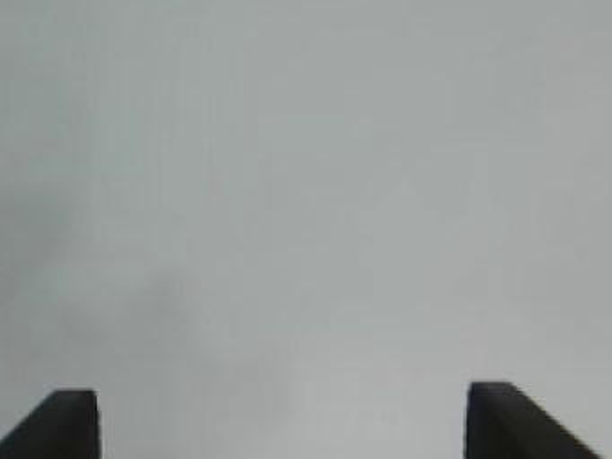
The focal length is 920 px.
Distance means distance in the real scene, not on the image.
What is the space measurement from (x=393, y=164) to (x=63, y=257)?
6.12 inches

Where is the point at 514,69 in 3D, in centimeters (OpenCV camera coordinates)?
(10.5, -8.1, 47.2)

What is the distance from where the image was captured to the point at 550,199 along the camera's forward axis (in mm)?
415

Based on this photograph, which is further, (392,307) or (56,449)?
(392,307)

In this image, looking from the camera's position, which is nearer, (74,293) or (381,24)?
(74,293)

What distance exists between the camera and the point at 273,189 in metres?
0.418

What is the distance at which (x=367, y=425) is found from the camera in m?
0.342

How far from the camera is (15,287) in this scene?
0.381 m

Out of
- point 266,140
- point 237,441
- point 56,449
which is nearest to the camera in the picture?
point 56,449

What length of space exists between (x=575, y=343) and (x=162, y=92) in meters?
0.230

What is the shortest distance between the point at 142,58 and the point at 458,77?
0.535 feet

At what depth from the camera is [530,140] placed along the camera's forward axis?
0.440m

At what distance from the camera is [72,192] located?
0.416 m

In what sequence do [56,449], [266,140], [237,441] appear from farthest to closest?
1. [266,140]
2. [237,441]
3. [56,449]

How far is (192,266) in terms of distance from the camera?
389 millimetres

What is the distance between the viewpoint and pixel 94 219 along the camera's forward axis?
40.5 centimetres

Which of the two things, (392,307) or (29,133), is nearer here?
(392,307)

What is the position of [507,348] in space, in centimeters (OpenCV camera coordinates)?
(7.8, 4.7, 36.5)

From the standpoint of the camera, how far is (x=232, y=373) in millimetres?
355

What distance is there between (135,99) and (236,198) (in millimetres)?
85

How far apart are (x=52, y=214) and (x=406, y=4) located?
22.8 cm

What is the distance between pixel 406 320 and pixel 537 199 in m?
0.090

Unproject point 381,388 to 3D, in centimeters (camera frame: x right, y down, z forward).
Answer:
(2.9, 6.1, 35.3)
